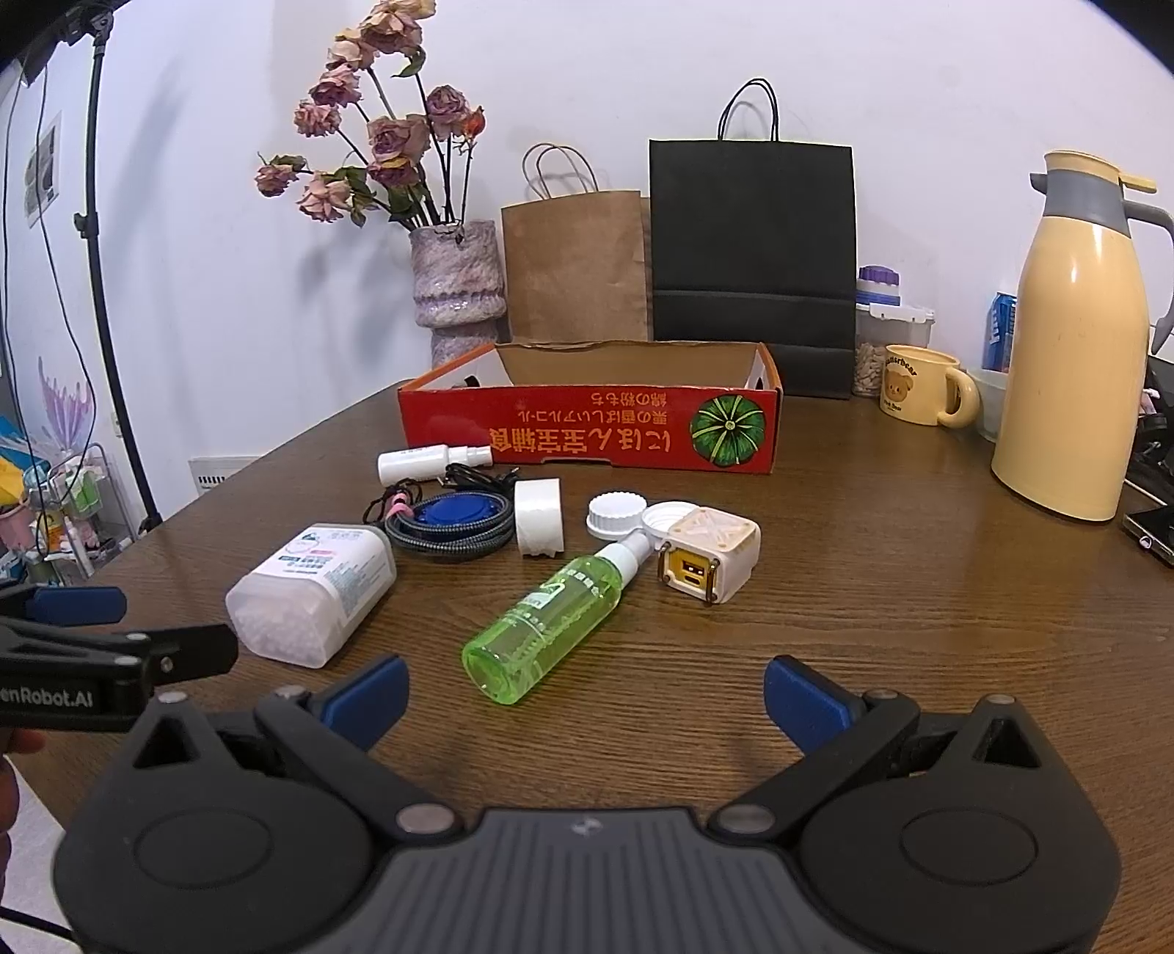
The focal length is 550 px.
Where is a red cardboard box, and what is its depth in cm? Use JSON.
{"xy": [679, 405], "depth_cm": 41.2}
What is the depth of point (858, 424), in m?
0.536
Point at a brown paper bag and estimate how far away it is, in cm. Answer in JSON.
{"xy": [577, 256], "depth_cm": 67.7}
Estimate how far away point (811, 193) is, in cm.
52.2
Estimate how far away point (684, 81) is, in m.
0.566
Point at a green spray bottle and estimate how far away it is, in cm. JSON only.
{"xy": [507, 660], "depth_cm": 21.6}
